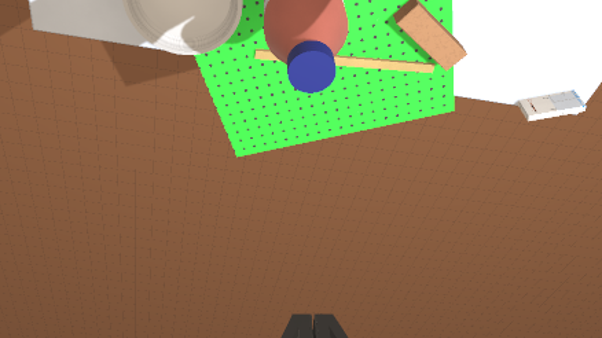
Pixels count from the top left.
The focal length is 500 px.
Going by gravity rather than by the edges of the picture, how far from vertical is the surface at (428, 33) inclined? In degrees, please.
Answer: approx. 90°
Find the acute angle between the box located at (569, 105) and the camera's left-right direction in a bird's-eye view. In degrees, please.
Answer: approx. 10°
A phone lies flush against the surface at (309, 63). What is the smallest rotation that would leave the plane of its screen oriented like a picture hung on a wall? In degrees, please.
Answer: approx. 90°
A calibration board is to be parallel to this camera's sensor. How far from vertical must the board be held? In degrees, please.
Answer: approx. 47°
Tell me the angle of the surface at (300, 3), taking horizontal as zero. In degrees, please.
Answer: approx. 65°
